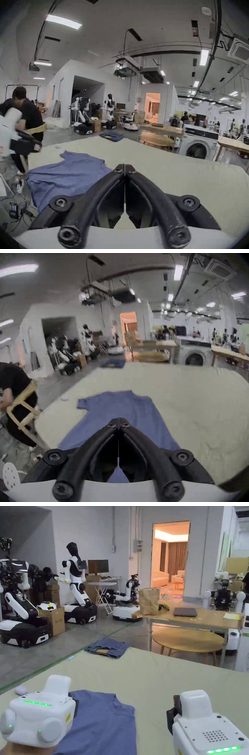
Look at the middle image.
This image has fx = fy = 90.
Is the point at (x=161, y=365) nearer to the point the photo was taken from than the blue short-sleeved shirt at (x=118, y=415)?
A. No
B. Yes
A
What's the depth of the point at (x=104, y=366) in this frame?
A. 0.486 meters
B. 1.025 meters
B
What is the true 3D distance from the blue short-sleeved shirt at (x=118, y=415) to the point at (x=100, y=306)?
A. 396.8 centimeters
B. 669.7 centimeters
B
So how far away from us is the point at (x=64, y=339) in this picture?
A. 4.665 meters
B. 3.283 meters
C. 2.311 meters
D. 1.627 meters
C
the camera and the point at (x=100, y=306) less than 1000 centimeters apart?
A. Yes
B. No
A
